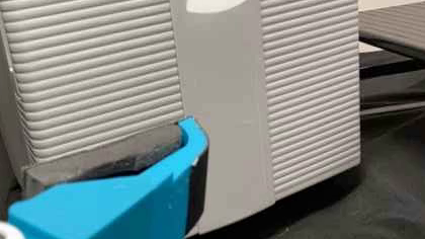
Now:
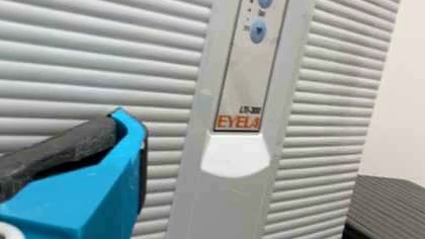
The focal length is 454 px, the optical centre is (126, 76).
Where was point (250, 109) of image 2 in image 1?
out of view
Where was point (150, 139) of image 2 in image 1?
[140, 0]
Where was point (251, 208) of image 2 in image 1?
[245, 32]
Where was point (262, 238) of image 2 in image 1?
[266, 53]
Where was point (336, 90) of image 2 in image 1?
out of view
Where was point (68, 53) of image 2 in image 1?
out of view
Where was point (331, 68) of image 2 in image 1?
out of view
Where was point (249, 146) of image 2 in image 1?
out of view
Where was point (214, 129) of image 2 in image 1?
out of view
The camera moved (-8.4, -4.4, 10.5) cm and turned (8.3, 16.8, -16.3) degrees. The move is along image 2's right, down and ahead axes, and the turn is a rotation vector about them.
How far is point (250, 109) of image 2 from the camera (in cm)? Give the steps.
Match in image 1: out of view, so can't triangulate
Estimated depth ≈ 24.1 cm
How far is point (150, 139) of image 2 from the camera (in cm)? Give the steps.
Match in image 1: (140, 0)
Lens distortion: small
Without the rotation = (140, 0) rotated by (-8.3, -16.8, 16.3) degrees = (18, 53)
Parallax in x = 18 - 150 = -132 px
Pixels from centre = 18 - 126 = -108 px
Depth = (focal length · move right - pixels from centre · move ahead) / parallax = (454 · (-8.4) - (-108) · 10.5) / (-132) = (-3813.6 - (-1134)) / (-132) = -2679.6 / (-132) = 20.3 cm
